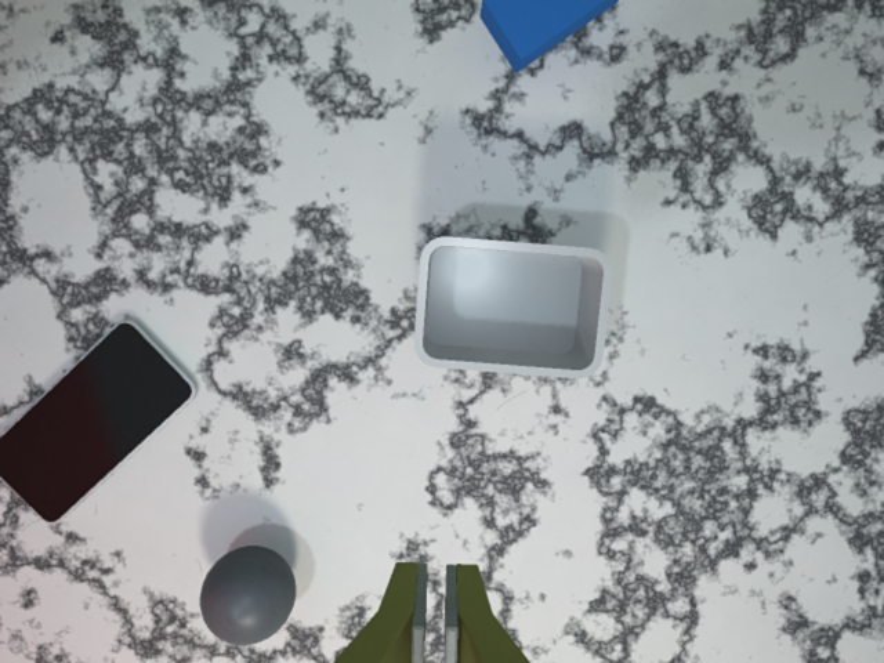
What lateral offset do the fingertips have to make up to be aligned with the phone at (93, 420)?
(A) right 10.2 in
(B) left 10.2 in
(B)
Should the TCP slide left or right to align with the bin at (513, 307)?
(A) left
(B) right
(B)
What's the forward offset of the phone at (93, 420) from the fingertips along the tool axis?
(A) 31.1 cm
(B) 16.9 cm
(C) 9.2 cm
(A)
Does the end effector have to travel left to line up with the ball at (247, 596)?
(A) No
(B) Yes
(B)
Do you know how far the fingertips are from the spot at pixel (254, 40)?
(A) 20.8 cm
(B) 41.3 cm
(B)
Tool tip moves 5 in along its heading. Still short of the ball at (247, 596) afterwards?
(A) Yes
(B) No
(A)
